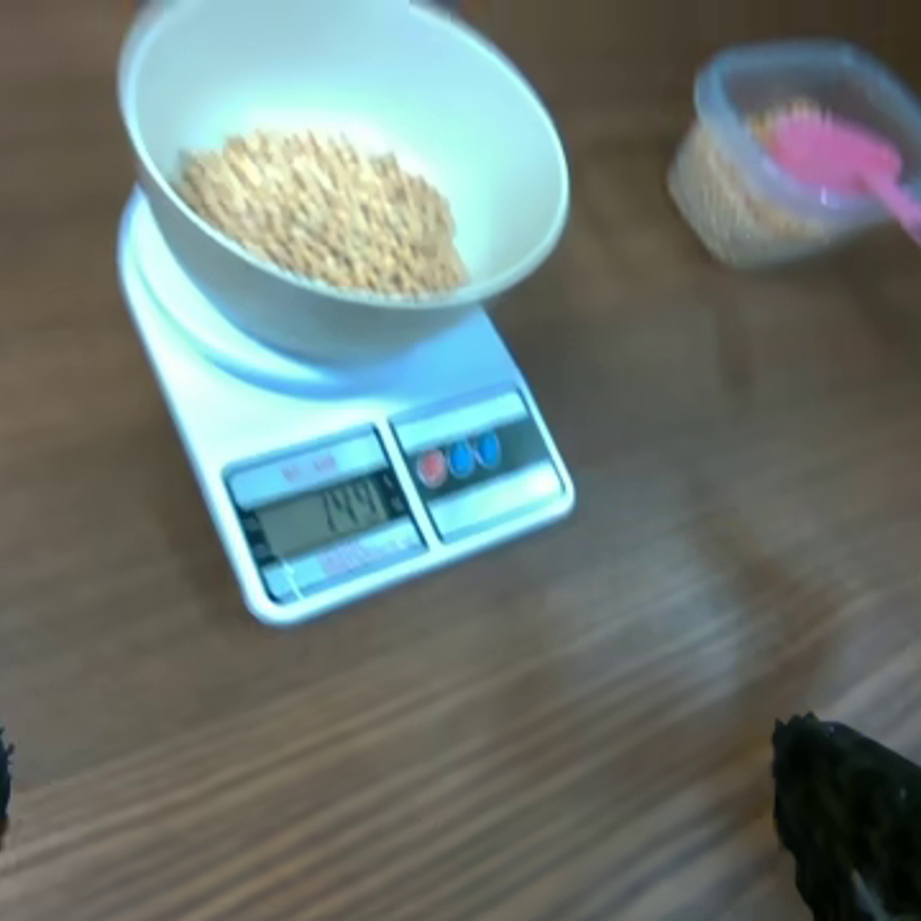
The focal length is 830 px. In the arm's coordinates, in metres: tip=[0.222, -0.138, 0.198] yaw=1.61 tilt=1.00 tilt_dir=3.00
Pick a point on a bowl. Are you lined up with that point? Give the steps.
Bowl: pixel (362, 318)
Where the gripper would land, going straight down: (236, 868)
Offset right in the image ≈ 0.014 m
Offset up in the image ≈ 0.159 m
Image right, in the arm's axes = (cos(yaw), sin(yaw)) = (cos(1.61), sin(1.61)) = (-0.039, 0.999)
Image up, in the arm's axes = (-sin(yaw), cos(yaw)) = (-0.999, -0.039)
Move = offset right * image right + offset up * image up = 0.014 * (-0.039, 0.999) + 0.159 * (-0.999, -0.039) = (-0.159, 0.008) m
Target = tip + move = (0.222, -0.138) + (-0.159, 0.008) = (0.063, -0.130) m
Length of the move = sqrt((-0.159)^2 + 0.008^2) = 0.159 m
Lined up (within 0.02 m)? 0.159 >= 0.02, so no
